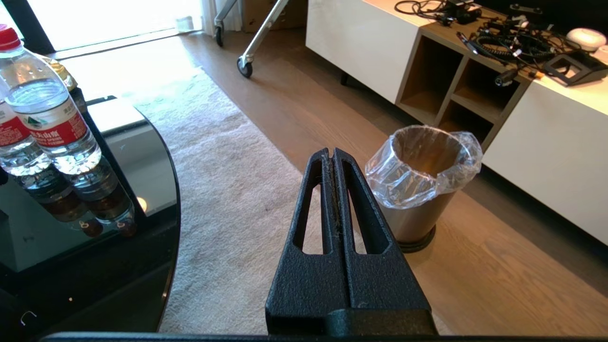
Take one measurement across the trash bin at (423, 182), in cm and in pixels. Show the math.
True size ≈ 21.4 cm
Opposite edges: (378, 151), (449, 200)
Apparent size = sqrt((449 - 378)^2 + (200 - 151)^2) = 86 px
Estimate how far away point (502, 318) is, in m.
0.80
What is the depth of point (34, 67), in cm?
37.2
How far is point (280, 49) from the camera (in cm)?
173.1
